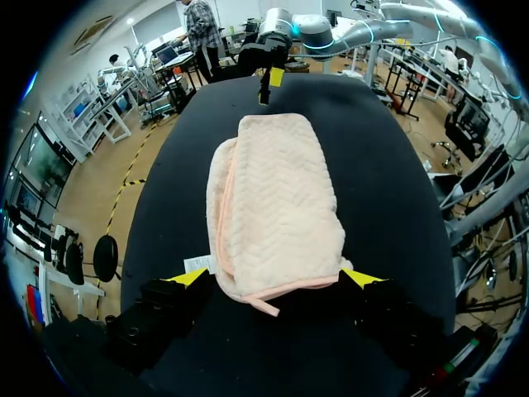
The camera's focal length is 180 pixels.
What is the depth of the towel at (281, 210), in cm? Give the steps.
Real size ≈ 19.7 cm
Opposite edges: (207, 230), (335, 197)
Apparent size = sqrt((335 - 207)^2 + (230 - 197)^2) = 132 px
Depth = focal length * real size / apparent size = 180 * 19.7 / 132 = 26.9 cm
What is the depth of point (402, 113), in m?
1.690
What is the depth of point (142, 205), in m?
0.308
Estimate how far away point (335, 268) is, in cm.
17.5
